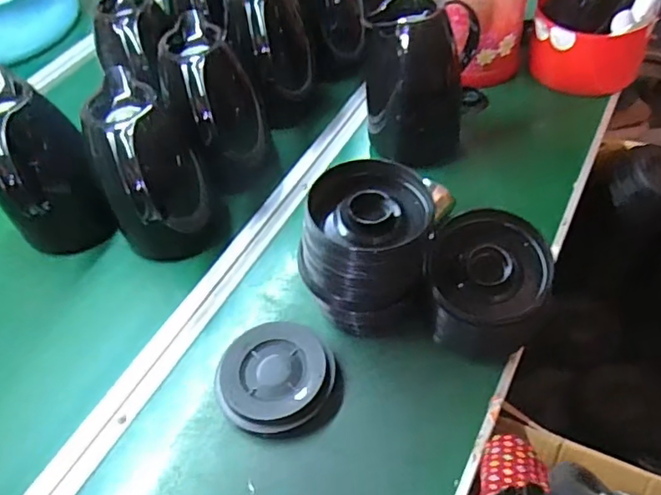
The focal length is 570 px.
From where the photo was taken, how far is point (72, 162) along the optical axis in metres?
0.712

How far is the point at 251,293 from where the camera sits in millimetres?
684

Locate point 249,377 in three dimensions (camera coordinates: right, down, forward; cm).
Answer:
(-8.3, 13.5, 59.2)

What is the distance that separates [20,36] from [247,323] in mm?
827

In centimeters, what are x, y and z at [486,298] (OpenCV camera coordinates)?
(16.0, 5.2, 56.7)

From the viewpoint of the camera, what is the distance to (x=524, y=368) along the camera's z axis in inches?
36.16

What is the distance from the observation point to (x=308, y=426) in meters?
0.568

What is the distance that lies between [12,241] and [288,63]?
1.460 feet

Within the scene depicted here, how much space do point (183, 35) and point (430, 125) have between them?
33.7 centimetres

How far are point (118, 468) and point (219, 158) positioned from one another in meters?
0.375

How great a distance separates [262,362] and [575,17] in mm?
704

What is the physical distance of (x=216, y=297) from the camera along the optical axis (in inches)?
26.92

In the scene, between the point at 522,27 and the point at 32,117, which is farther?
the point at 522,27

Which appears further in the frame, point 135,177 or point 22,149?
point 22,149

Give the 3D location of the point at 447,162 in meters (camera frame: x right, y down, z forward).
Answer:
(0.175, -0.128, 0.833)

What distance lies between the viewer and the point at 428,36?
680mm

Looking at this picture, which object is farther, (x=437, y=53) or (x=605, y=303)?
(x=605, y=303)

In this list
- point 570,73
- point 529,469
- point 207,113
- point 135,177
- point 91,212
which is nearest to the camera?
point 529,469

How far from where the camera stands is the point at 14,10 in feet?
3.561

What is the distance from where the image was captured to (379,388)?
23.07 inches

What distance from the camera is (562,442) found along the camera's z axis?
56.0 cm

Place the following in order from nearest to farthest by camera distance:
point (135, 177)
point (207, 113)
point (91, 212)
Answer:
1. point (135, 177)
2. point (207, 113)
3. point (91, 212)

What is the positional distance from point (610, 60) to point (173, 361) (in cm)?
73.8
